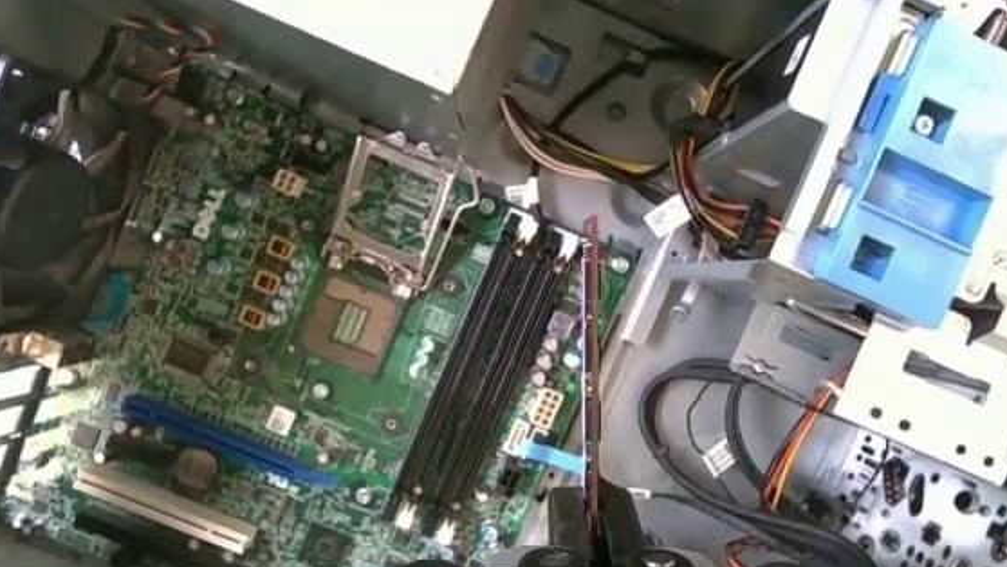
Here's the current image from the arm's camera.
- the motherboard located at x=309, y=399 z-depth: 13.9 inches.
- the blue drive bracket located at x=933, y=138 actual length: 3.2 inches.
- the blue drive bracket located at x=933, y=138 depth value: 8.2 inches.
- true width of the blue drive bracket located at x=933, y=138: 1.7 inches.
